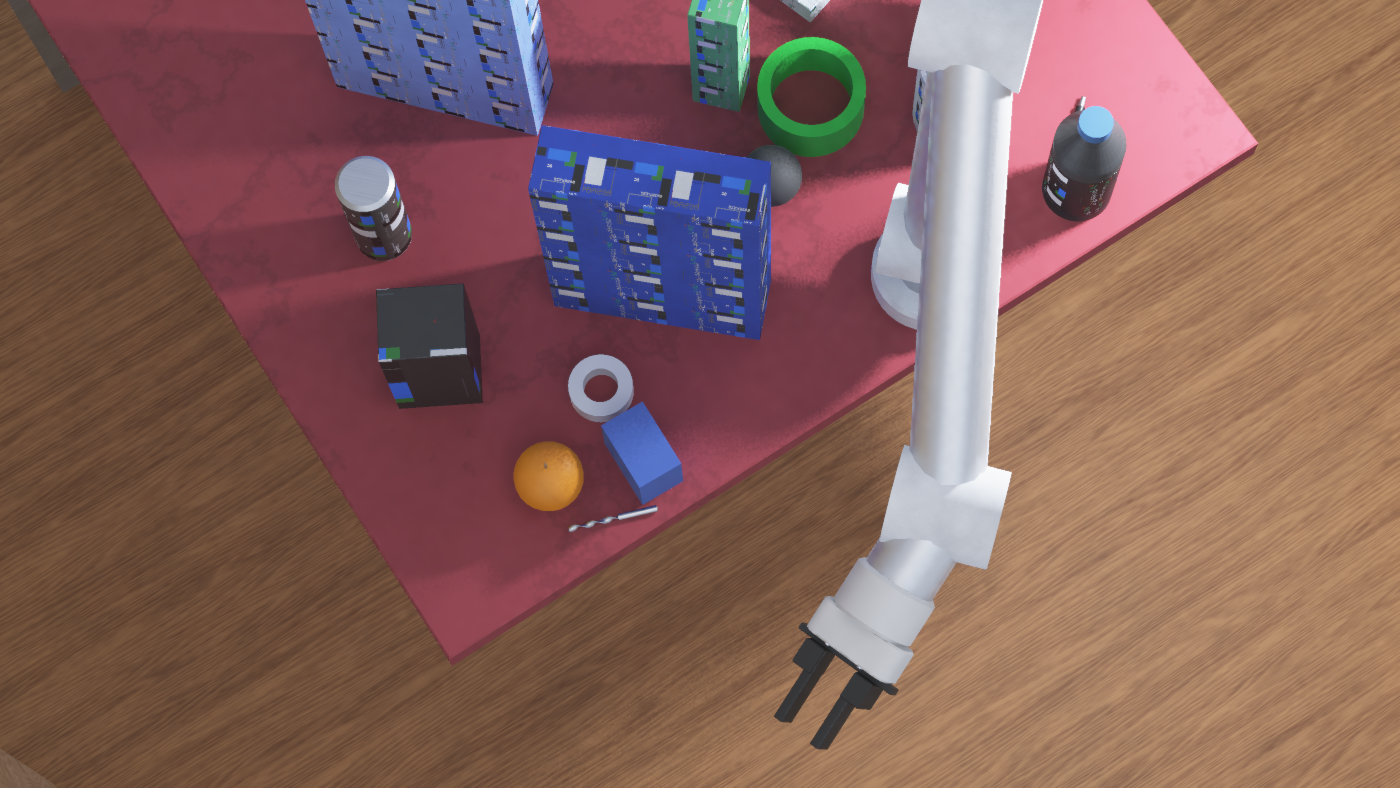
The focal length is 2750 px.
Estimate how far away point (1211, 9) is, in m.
3.624
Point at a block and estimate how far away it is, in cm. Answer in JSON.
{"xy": [642, 453], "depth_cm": 242.2}
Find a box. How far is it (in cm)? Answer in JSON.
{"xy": [429, 345], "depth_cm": 236.8}
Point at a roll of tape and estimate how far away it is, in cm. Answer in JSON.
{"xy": [595, 369], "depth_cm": 248.8}
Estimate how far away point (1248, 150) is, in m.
2.561
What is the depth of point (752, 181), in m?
2.244
